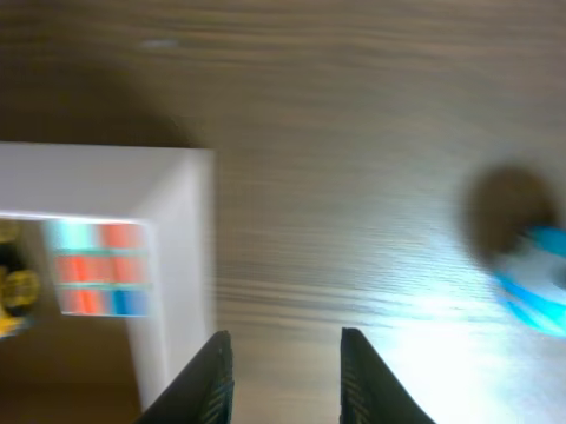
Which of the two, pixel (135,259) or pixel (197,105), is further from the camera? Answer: pixel (197,105)
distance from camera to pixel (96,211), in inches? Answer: approx. 5.1 in
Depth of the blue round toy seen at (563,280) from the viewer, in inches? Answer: approx. 7.5 in
